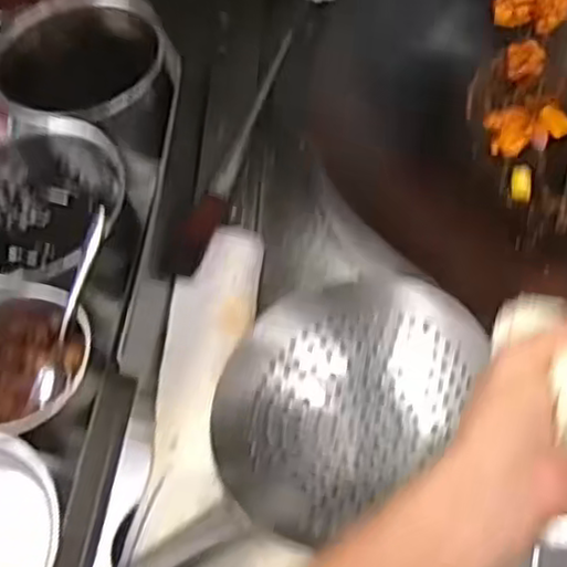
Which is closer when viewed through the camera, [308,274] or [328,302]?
[328,302]

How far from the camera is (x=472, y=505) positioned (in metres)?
0.340

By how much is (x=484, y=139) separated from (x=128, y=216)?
0.327 meters

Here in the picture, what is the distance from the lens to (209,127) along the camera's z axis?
79.4 centimetres

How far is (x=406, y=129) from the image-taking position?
1.921ft

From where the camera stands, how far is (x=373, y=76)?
577mm

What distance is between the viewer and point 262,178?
77.1 centimetres

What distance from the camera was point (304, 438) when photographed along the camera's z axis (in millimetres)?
648

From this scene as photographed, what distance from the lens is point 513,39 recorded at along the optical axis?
0.622 m

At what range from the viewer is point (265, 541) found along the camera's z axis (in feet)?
1.849

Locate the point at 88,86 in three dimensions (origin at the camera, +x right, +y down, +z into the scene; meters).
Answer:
(-0.175, -0.183, 0.760)

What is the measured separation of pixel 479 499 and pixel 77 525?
1.245 ft

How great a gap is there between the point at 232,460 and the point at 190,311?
143 millimetres

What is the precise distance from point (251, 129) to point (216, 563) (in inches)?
16.40

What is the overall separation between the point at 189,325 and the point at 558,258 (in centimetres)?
32.3

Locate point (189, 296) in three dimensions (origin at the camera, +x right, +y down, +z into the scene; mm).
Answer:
(-78, 13, 693)

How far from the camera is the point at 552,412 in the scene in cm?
35.7

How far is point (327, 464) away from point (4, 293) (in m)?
0.289

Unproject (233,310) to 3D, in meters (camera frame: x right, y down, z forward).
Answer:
(-0.039, 0.025, 0.687)
